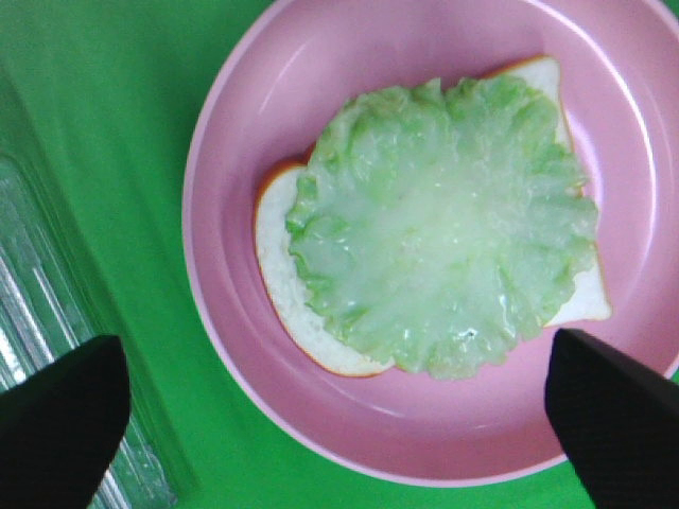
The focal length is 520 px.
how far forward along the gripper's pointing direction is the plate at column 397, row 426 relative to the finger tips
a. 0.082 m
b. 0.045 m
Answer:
a
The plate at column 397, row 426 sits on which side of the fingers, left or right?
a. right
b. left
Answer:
a
